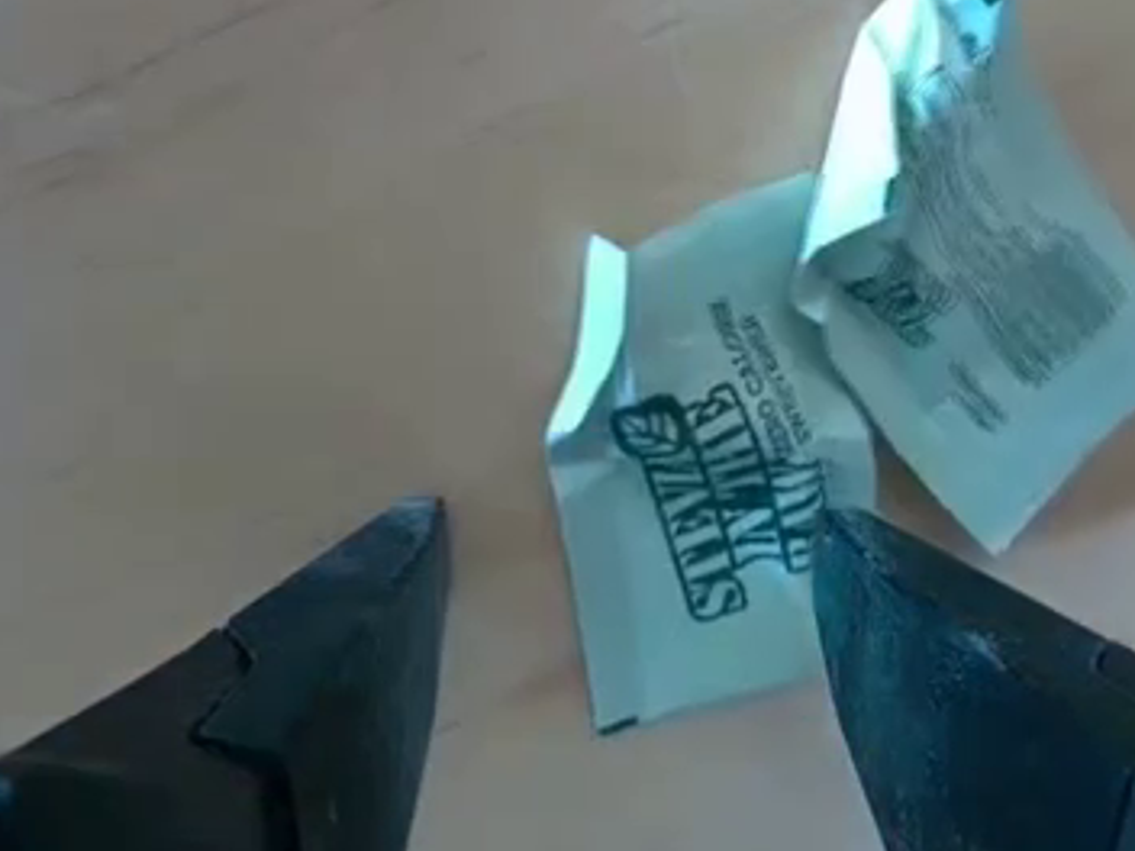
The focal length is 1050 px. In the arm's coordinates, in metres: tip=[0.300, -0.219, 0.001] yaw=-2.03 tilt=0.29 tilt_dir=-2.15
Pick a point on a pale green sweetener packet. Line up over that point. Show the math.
Pale green sweetener packet: at (707, 430)
Where the gripper would land: (643, 560)
Offset right in the image ≈ 0.006 m
Offset up in the image ≈ 0.015 m
Image right, in the arm's axes = (cos(yaw), sin(yaw)) = (cos(-2.03), sin(-2.03)) = (-0.443, -0.896)
Image up, in the arm's axes = (-sin(yaw), cos(yaw)) = (0.896, -0.443)
Move = offset right × image right + offset up × image up = 0.006 × (-0.443, -0.896) + 0.015 × (0.896, -0.443) = (0.011, -0.012) m
Goal = tip + move = (0.300, -0.219) + (0.011, -0.012) = (0.311, -0.231) m
Length of the move = √(0.011² + (-0.012)²) = 0.016 m
Lined up before moving (within 0.02 m)? 0.016 < 0.02, so yes
